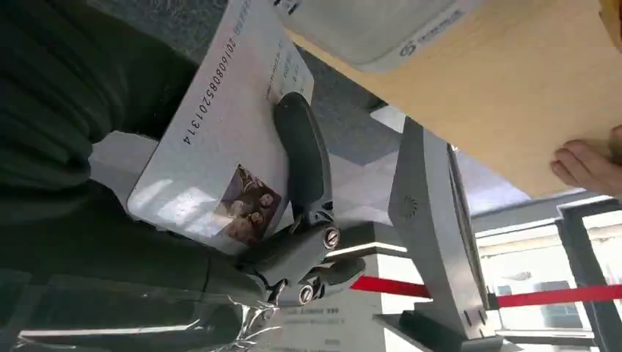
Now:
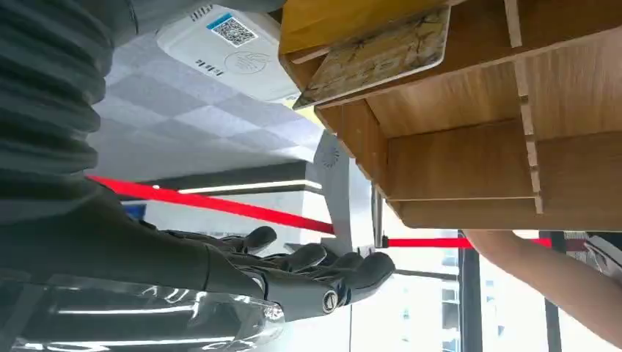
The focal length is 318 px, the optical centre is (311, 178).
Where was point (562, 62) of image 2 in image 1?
out of view
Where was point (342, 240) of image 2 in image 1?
[441, 305]
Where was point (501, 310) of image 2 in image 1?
out of view
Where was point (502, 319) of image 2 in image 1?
out of view
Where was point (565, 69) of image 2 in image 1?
out of view
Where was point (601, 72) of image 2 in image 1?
out of view
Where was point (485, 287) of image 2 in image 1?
out of view
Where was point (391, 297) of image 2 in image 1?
out of view
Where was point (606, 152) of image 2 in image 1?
out of view
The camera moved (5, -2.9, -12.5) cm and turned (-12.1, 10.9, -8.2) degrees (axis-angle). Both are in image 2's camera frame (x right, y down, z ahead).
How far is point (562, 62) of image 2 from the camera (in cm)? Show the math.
Match in image 1: out of view, so can't triangulate
Depth by eye: about 17.0 cm
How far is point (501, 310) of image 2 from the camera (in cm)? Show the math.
Match in image 1: out of view, so can't triangulate
Depth by eye: about 306.5 cm
